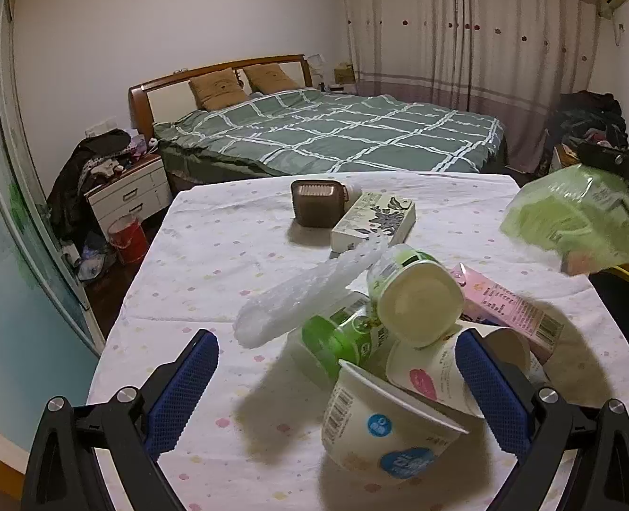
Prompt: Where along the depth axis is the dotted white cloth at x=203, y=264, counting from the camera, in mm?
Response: That's 359 mm.

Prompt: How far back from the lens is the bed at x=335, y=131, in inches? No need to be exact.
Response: Its depth is about 58 in.

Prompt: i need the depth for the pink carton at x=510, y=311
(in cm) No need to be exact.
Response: Close to 20 cm.

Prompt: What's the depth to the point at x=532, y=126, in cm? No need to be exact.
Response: 207 cm, roughly.

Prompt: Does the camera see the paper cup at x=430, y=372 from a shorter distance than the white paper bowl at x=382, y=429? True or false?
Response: false

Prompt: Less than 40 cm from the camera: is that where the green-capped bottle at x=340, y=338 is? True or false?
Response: true

